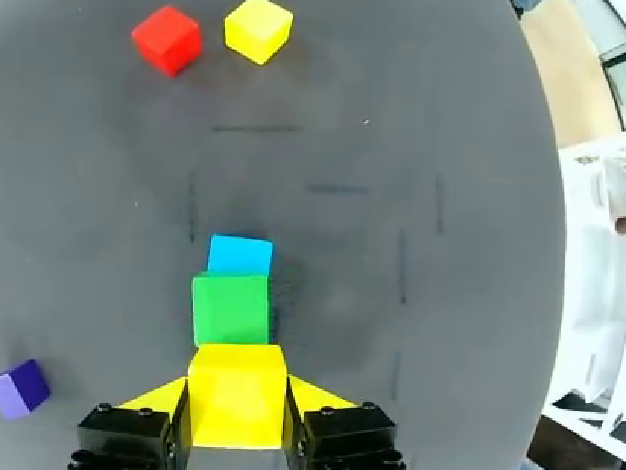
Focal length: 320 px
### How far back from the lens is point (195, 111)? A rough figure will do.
Looks like 18 cm.

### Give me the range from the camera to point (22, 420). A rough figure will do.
The camera is 13 cm from point (22, 420).

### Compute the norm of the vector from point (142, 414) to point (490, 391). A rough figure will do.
About 27 cm, straight-line.

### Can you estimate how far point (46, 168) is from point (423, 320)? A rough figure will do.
About 27 cm, straight-line.

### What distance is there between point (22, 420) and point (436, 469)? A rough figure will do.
About 34 cm, straight-line.

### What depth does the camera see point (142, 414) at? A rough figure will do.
That's 6 cm.

